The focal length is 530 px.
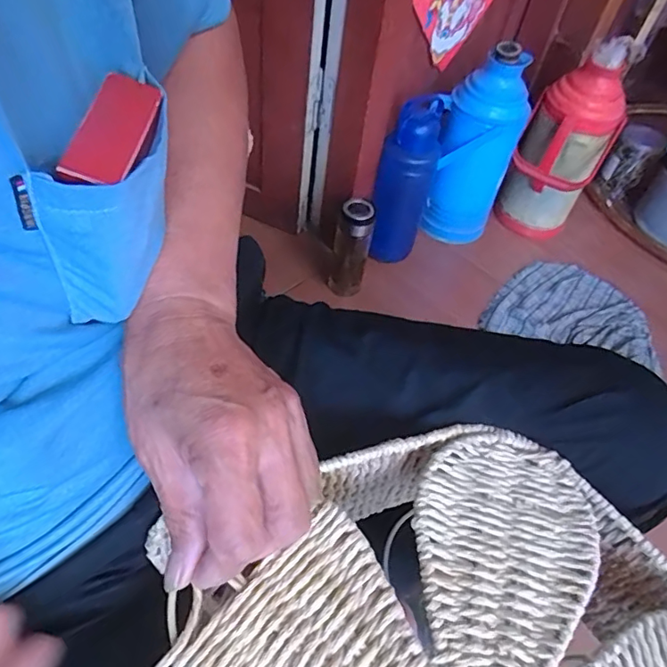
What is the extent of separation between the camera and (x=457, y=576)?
0.291m

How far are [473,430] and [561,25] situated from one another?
105.5cm

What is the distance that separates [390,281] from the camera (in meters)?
1.036

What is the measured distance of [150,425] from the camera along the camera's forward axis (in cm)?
25.2

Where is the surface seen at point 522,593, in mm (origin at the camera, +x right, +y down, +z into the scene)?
(104, 143, 289)

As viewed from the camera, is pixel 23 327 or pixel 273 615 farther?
pixel 273 615

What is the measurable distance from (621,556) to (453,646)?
14.2cm

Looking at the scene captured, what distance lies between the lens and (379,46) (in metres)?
0.749

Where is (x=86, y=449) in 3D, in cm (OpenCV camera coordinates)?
(-12.4, 5.8, 26.4)

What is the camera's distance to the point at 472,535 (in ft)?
1.005

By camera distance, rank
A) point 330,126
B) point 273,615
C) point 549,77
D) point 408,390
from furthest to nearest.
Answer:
point 549,77
point 330,126
point 408,390
point 273,615

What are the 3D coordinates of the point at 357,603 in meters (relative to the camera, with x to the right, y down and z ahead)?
(0.012, 0.141, 0.274)

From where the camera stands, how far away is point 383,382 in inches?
14.10

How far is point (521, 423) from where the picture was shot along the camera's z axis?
34.5 centimetres

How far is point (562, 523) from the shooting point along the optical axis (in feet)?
1.052

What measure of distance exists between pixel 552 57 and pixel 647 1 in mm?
196

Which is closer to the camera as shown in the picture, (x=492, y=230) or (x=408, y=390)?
(x=408, y=390)

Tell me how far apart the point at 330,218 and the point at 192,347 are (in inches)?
31.61

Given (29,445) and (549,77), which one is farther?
(549,77)

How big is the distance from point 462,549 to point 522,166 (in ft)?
2.932

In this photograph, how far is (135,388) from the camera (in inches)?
10.14

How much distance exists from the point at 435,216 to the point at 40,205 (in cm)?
97.3

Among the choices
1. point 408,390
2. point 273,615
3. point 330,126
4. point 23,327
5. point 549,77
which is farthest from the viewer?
point 549,77
